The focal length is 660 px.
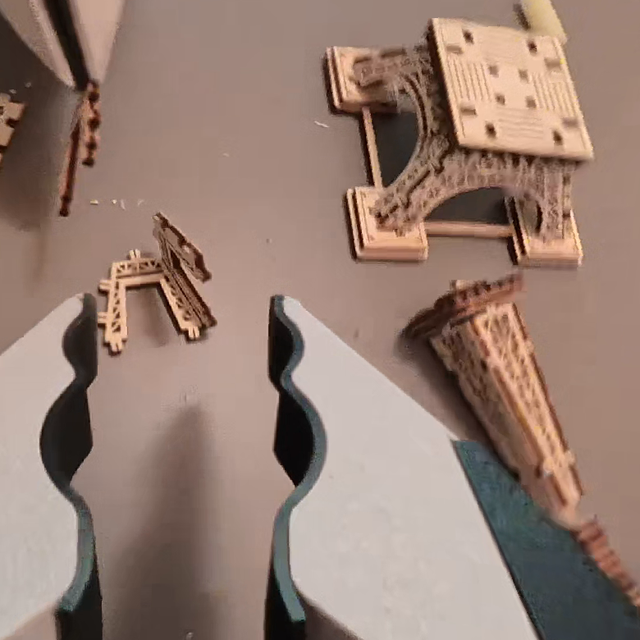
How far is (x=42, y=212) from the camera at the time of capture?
192 millimetres

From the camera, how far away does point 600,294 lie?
257mm

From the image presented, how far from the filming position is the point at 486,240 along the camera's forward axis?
0.816 feet

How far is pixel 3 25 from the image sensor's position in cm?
21.2

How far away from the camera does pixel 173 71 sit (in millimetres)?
230

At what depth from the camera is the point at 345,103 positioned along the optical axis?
0.799 feet

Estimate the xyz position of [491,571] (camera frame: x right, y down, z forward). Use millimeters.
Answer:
(18, 28, 78)

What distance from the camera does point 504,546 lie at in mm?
81

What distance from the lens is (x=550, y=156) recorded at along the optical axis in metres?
0.22

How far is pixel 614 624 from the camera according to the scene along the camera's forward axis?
7.4 cm
